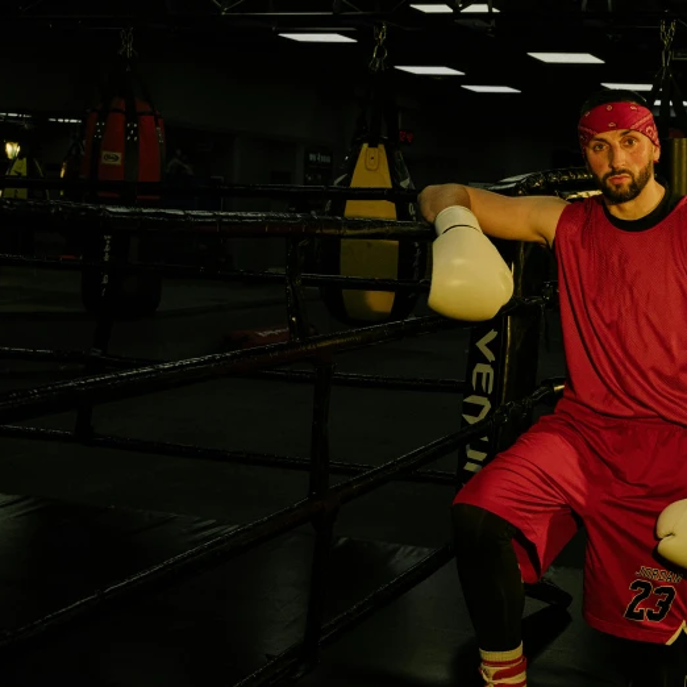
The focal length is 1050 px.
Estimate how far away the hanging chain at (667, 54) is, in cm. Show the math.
Endpoints: (668, 19), (665, 81)
True size: about 27.3 cm
Size in pixels = sqrt((668 - 665)^2 + (81 - 19)^2) = 62 px
Distance from the camera = focal length * true size / size in pixels = 1050 * 27.3 / 62 = 462.3 cm
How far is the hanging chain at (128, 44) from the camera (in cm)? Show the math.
Endpoints: (127, 27), (127, 58)
True size: about 16.2 cm
Size in pixels = 58 - 27 = 31 px
Distance from the camera = focal length * true size / size in pixels = 1050 * 16.2 / 31 = 548.7 cm
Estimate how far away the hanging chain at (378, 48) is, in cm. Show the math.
Endpoints: (381, 23), (376, 72)
True size: about 23.1 cm
Size in pixels = sqrt((381 - 376)^2 + (72 - 23)^2) = 49 px
Distance from the camera = focal length * true size / size in pixels = 1050 * 23.1 / 49 = 495.0 cm
